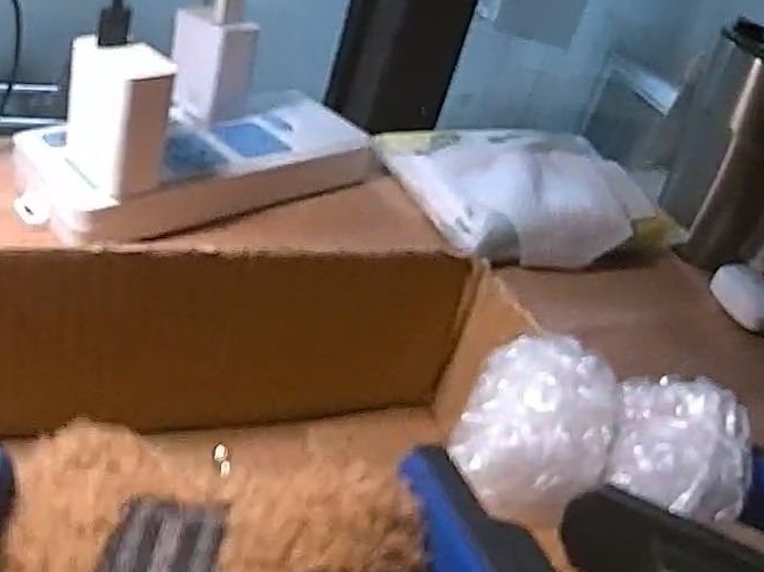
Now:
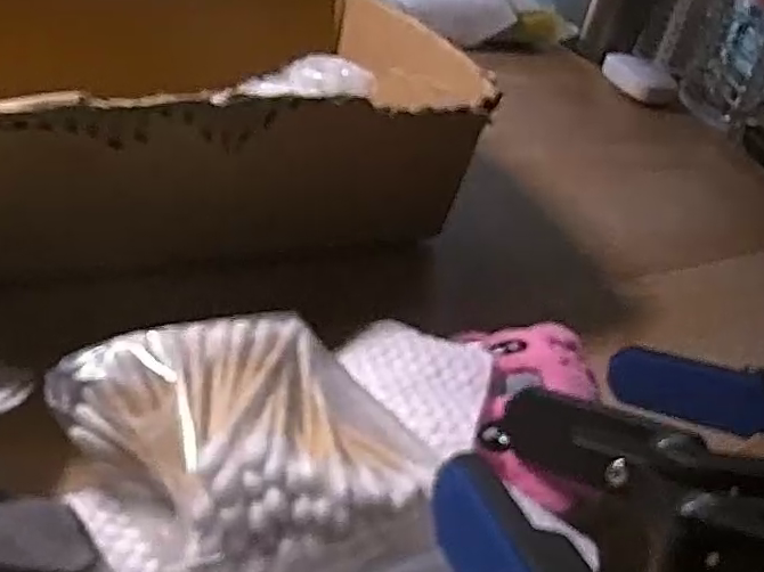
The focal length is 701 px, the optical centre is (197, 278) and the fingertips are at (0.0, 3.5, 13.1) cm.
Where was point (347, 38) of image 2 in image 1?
[465, 349]
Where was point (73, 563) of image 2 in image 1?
out of view
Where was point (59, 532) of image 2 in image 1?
out of view
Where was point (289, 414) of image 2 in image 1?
out of view
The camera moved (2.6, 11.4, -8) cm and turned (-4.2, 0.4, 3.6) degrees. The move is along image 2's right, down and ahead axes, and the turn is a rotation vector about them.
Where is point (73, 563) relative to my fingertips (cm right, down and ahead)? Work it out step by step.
In image 1: out of view, so can't triangulate
Depth: about 14.9 cm
Right of the camera: about -2.8 cm
Down from the camera: about 6.5 cm
Offset = (right, down, depth) - fingertips = (-2.8, 6.5, 14.9) - (0.0, 3.5, 13.1) = (-2.8, 3.0, 1.8) cm
Would the fingertips close on that exact spot? no
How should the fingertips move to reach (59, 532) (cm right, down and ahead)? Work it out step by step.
In image 1: out of view, so can't triangulate
Depth: about 15.4 cm
Right of the camera: about -3.2 cm
Down from the camera: about 5.9 cm
Offset = (right, down, depth) - fingertips = (-3.2, 5.9, 15.4) - (0.0, 3.5, 13.1) = (-3.2, 2.4, 2.3) cm
Would the fingertips close on that exact spot? no
